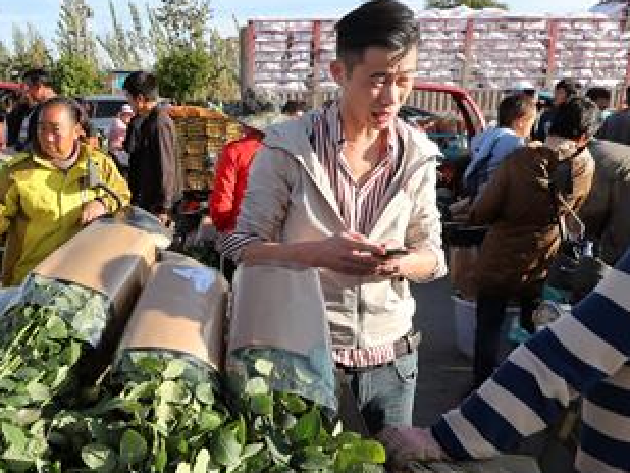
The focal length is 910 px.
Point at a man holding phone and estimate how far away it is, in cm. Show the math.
Pixel: (357, 208)
Edges: (349, 13), (370, 429)
Apparent size = √((370 - 349)² + (429 - 13)²) = 417 px
True size ≈ 83.1 cm
Distance = focal length × true size / apparent size = 910 × 83.1 / 417 = 181.3 cm
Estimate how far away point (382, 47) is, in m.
1.660
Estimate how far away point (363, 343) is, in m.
1.868
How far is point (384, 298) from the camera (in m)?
1.871
